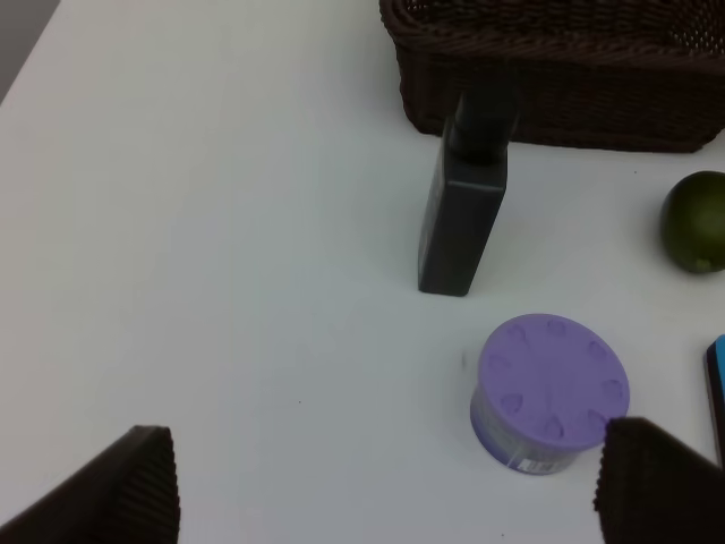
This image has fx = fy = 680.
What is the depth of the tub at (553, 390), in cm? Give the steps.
Real size ≈ 8.5 cm
Edge pixels: (491, 453), (593, 332)
Size in pixels = √((593 - 491)² + (453 - 332)²) = 158 px
Distance = focal length × real size / size in pixels = 680 × 8.5 / 158 = 36.6 cm
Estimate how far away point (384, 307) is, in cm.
43.4
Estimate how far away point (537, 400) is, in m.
0.344
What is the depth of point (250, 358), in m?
0.405
